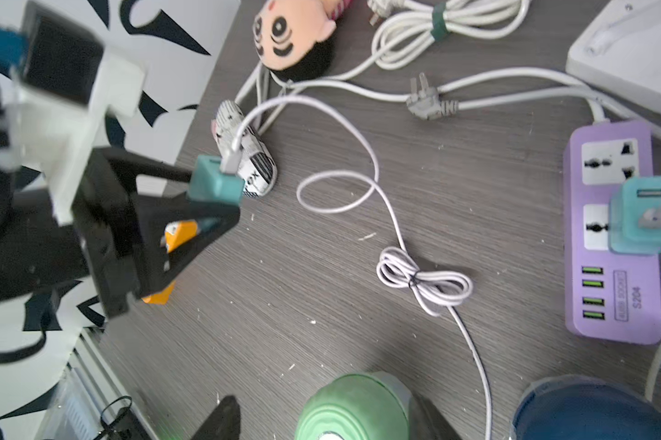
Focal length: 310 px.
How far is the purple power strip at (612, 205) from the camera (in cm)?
22.4
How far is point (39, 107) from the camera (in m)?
0.140
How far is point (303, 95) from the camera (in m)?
0.459
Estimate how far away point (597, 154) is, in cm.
24.5
